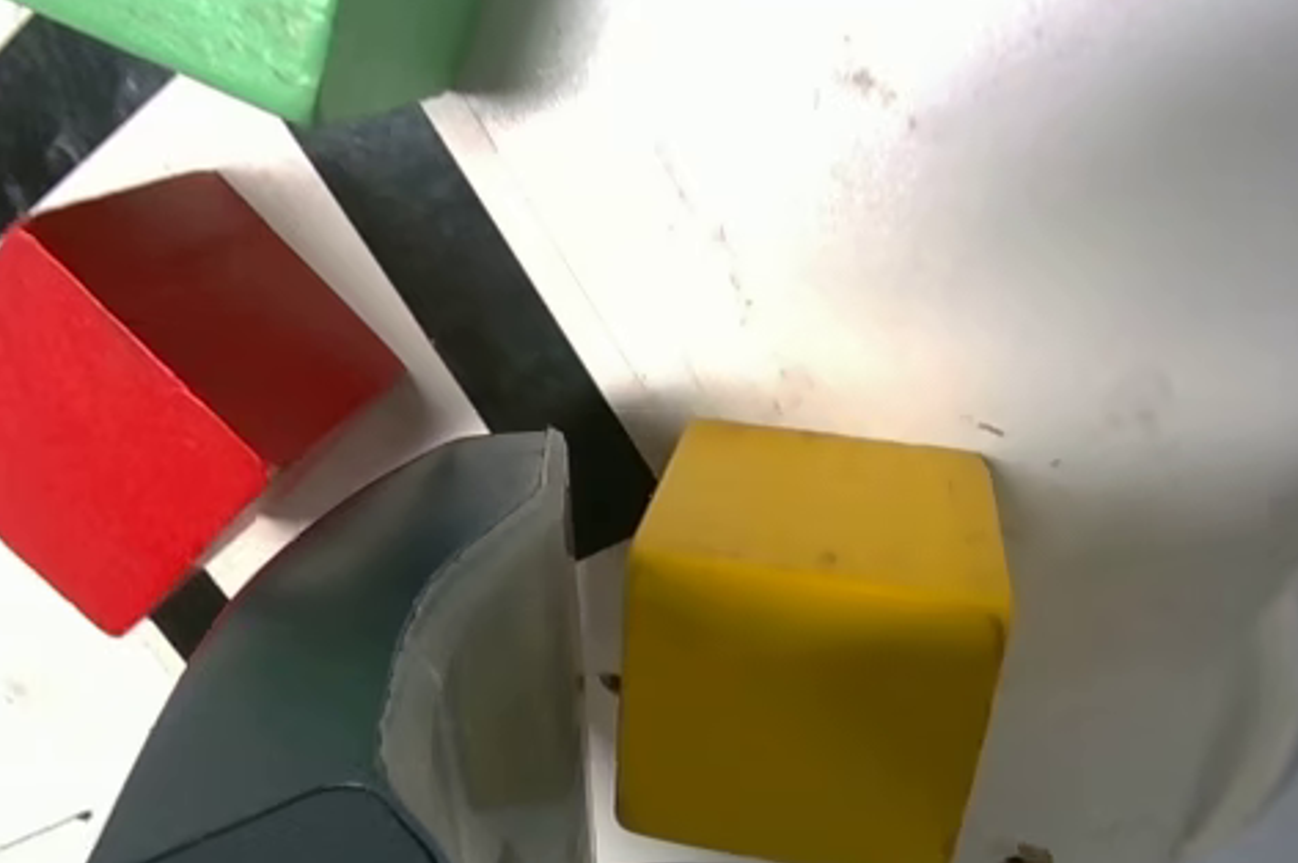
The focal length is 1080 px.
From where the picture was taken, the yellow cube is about 11.3 cm away.
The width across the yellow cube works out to 3.9 cm.
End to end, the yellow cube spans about 5.5 cm.
